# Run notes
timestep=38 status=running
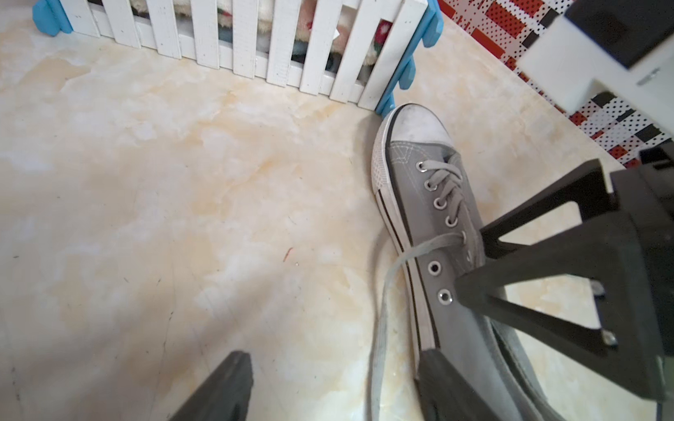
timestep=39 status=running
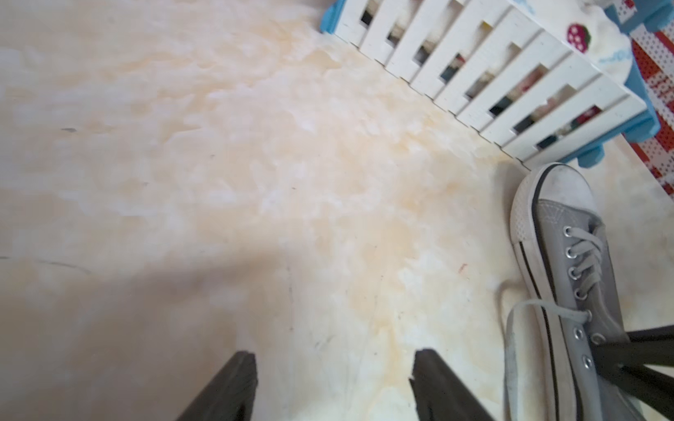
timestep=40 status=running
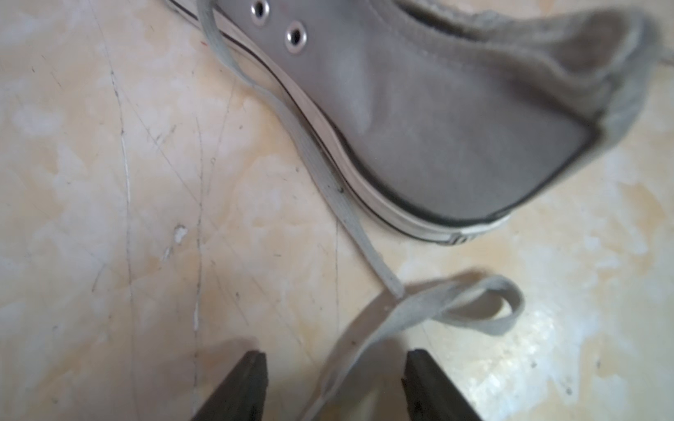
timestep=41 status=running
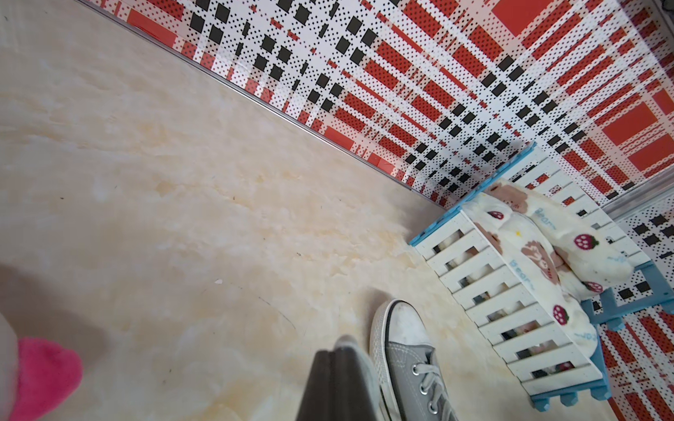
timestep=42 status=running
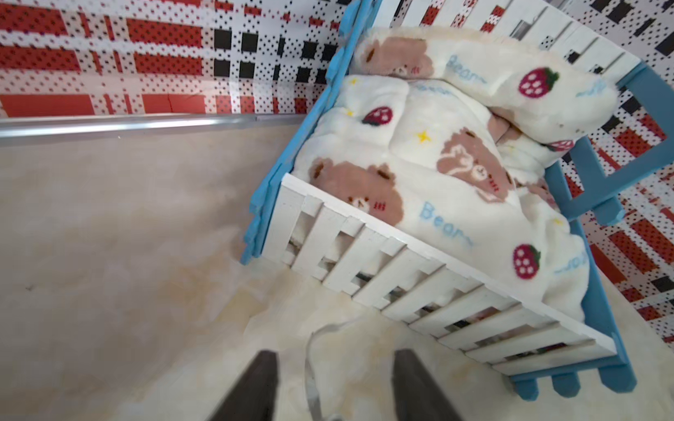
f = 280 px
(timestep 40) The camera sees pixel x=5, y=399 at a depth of 0.099 m.
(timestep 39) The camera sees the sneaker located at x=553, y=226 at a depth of 0.243 m.
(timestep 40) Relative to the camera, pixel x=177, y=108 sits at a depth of 0.129 m.
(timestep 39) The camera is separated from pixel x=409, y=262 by 0.210 m.
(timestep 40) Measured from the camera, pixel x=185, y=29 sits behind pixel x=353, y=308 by 0.035 m.
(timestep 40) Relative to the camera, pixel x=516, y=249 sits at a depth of 0.110 m.
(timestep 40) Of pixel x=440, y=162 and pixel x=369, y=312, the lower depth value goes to pixel x=440, y=162.
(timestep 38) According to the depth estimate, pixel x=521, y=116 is 0.385 m from the camera.
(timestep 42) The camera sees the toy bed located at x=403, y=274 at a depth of 0.217 m.
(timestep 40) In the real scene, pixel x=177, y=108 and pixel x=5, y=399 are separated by 0.123 m, point to point.
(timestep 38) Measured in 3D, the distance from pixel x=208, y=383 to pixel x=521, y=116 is 0.454 m.
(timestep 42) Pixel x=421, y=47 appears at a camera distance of 0.307 m.
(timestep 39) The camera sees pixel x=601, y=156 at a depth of 0.269 m.
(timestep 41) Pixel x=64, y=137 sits 0.257 m from the camera.
